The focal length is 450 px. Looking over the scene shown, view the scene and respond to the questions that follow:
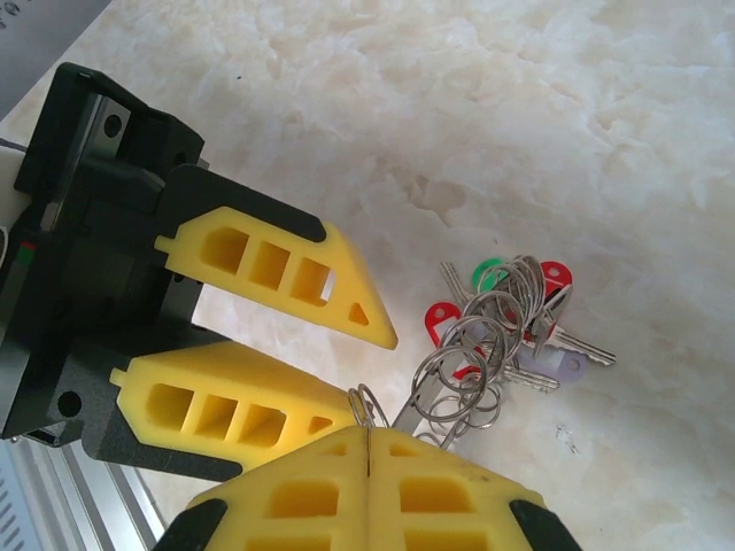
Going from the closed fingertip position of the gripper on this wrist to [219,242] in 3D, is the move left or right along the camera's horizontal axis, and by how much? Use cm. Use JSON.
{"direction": "left", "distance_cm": 3.9}

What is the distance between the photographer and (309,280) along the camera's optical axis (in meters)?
0.124

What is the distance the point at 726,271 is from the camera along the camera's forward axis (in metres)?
0.225

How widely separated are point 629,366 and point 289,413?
18.9cm

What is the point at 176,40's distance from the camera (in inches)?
18.26

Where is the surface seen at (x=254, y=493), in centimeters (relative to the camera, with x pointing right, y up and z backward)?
(-1.7, -3.1, -6.6)

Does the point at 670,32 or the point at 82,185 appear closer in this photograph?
the point at 82,185

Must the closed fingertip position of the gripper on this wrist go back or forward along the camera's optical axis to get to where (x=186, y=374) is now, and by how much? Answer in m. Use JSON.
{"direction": "forward", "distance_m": 0.019}

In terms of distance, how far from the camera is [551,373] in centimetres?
23.9

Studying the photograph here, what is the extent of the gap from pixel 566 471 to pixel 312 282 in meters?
0.177

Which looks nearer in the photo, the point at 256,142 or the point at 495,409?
the point at 495,409

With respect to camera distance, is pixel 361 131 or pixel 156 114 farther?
pixel 361 131

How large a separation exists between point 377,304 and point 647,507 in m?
0.181

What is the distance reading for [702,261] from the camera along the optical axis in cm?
23.0

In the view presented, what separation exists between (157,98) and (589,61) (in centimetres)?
38.5

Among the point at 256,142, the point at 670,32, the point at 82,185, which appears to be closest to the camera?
the point at 82,185

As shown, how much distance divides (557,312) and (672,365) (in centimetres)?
5.8

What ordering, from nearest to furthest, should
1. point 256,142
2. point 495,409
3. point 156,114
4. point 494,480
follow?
point 494,480 → point 156,114 → point 495,409 → point 256,142

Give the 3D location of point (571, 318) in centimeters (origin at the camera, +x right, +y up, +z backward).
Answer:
(11.1, -2.1, -24.4)

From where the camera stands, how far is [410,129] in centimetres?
32.2

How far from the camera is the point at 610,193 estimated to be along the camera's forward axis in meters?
0.258

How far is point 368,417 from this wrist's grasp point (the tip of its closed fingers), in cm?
3.0

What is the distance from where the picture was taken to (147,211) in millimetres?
109

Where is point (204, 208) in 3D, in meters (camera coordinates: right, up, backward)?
(-0.040, 0.018, -0.110)

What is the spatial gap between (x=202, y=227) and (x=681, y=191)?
254mm

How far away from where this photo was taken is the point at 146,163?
13.4 centimetres

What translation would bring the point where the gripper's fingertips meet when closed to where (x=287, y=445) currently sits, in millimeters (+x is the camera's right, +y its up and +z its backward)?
(-22, -8, -24)
